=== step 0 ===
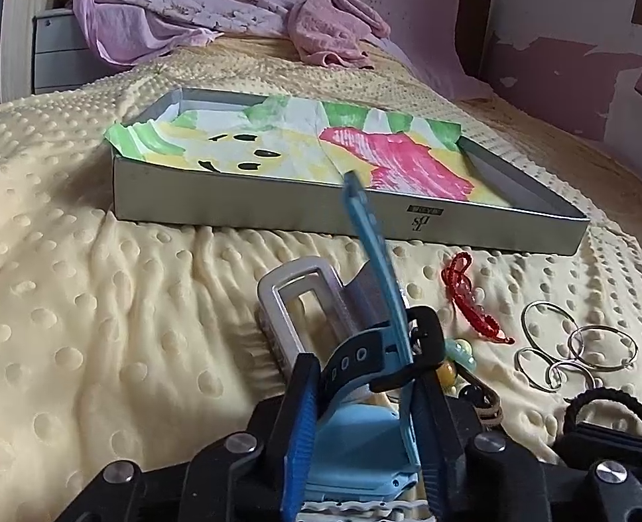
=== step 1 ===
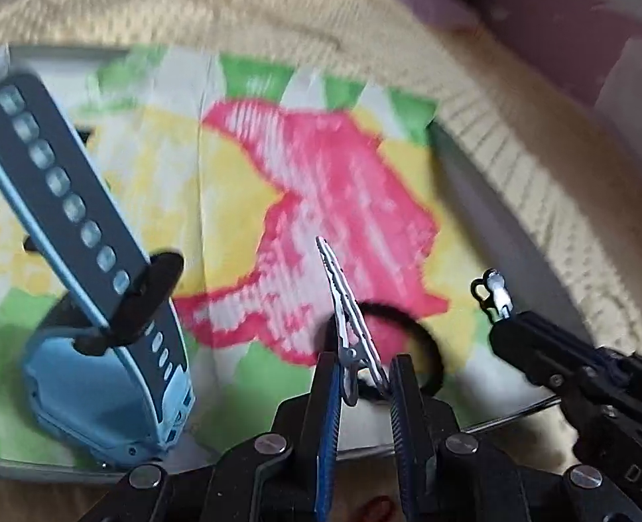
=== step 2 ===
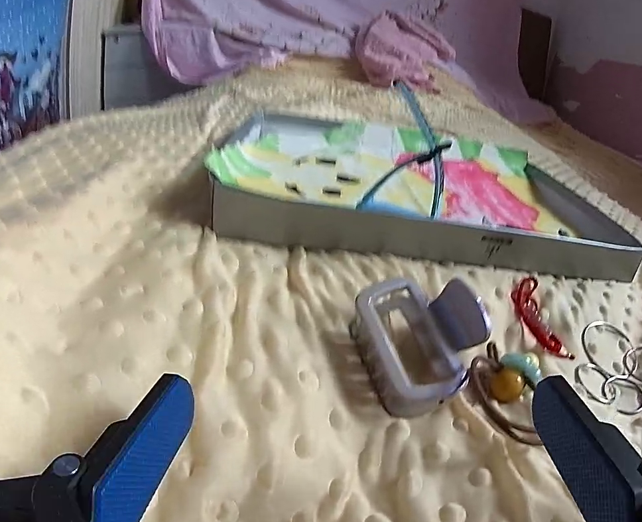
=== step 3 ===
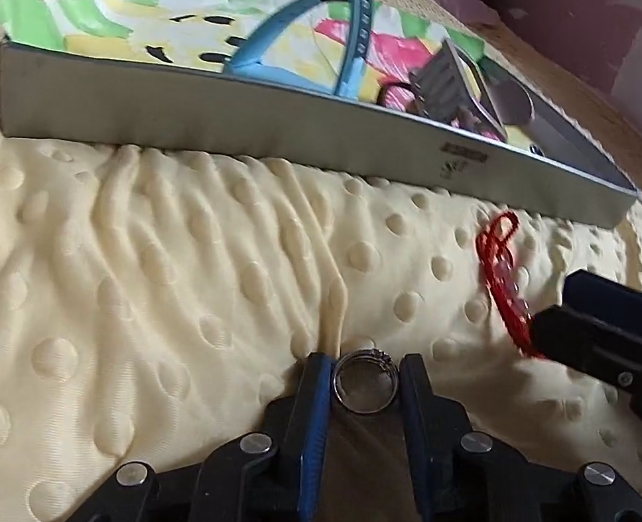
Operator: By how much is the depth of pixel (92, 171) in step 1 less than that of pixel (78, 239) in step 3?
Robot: 1.1 inches
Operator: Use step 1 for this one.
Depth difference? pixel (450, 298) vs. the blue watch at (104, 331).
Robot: approx. 5.8 inches
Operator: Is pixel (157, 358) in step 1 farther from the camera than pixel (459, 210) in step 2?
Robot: nope
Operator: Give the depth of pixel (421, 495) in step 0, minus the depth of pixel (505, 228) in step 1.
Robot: -5.0 inches
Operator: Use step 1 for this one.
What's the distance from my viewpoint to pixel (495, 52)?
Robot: approx. 42.7 inches
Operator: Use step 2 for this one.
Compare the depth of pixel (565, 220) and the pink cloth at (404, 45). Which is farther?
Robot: the pink cloth at (404, 45)
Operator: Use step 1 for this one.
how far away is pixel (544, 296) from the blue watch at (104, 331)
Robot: approx. 8.9 inches
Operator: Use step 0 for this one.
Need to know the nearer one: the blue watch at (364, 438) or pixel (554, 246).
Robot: the blue watch at (364, 438)
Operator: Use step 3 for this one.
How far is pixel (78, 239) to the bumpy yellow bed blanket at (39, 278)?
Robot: approx. 0.6 inches
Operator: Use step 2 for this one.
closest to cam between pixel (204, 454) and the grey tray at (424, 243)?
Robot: pixel (204, 454)
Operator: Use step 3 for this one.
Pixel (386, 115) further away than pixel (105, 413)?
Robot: yep
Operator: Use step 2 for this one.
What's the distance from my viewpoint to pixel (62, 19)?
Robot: approx. 32.1 inches
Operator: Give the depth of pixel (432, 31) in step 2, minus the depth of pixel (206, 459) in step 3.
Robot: 47.4 inches
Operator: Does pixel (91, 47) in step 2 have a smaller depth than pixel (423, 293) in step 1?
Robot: nope
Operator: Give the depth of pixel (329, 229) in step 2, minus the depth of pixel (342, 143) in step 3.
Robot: 3.9 inches
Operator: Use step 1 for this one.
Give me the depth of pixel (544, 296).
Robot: approx. 8.4 inches
